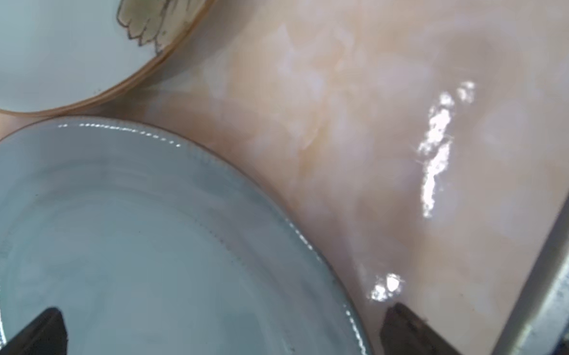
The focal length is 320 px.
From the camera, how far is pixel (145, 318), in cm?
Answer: 15.7 centimetres
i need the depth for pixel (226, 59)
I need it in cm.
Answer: 12.2 centimetres
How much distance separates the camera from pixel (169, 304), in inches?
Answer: 6.0 inches
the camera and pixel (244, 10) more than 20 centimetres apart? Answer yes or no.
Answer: No
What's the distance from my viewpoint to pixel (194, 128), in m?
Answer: 0.130 metres
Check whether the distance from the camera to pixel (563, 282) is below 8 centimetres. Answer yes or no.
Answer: No
